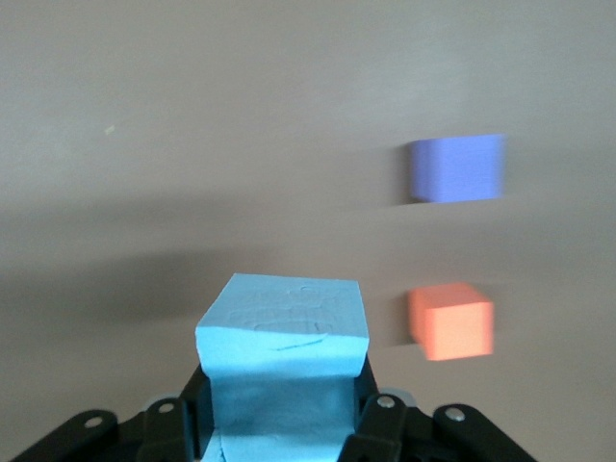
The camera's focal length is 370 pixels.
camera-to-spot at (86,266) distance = 39.3 centimeters
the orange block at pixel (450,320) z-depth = 37.8 centimeters
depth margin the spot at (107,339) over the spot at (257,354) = 27.8 centimeters
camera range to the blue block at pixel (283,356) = 13.8 centimeters
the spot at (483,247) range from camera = 42.4 centimeters
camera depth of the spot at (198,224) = 39.3 centimeters
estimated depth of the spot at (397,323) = 43.7 centimeters
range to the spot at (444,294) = 40.7 centimeters
